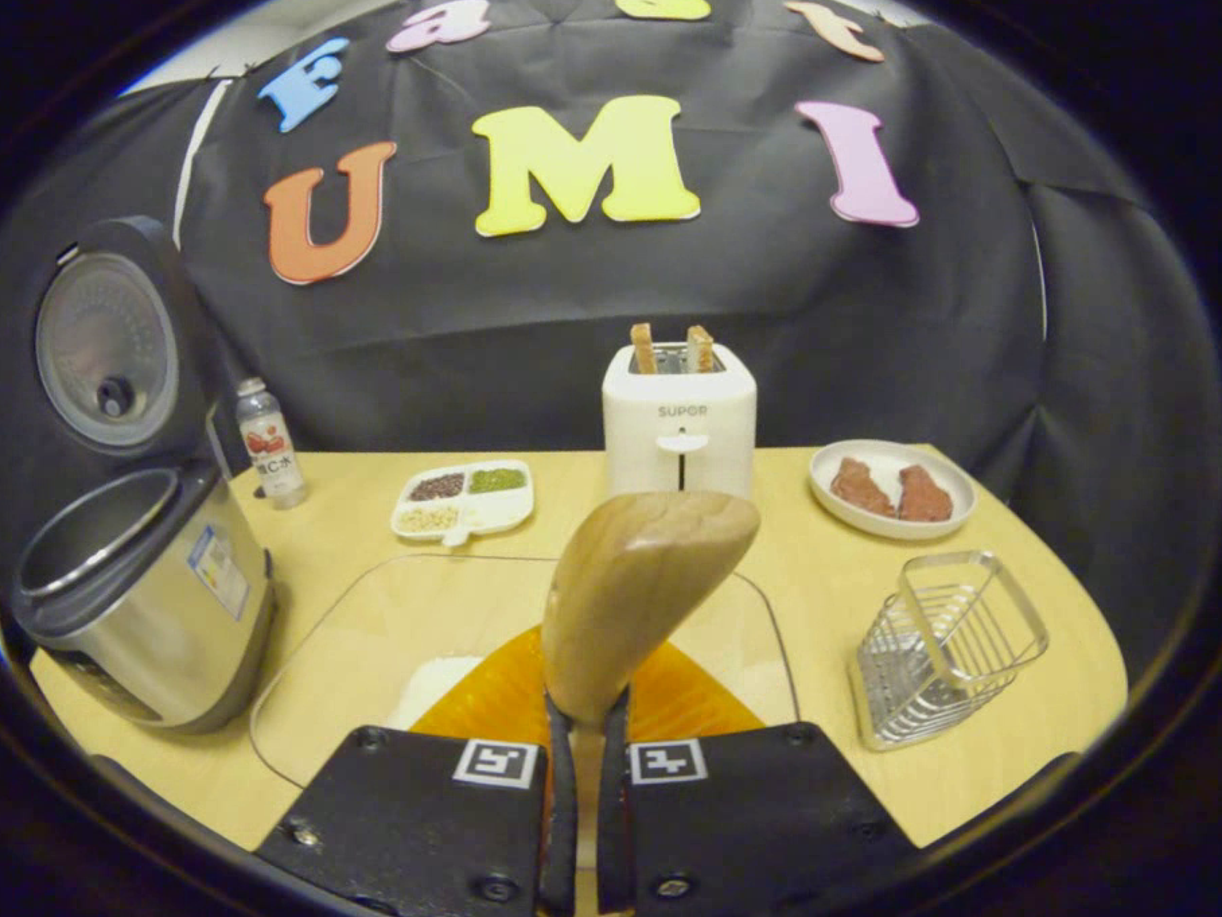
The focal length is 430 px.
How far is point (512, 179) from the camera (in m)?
0.557
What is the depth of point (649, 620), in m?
0.070
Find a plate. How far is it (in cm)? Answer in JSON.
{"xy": [460, 515], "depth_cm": 44.2}
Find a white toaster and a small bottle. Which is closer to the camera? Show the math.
White toaster: at (676, 414), depth ~ 30.9 cm
Small bottle: at (257, 407), depth ~ 43.6 cm
Depths: 30.9 < 43.6
Closer to the camera: white toaster
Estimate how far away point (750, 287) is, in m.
0.570
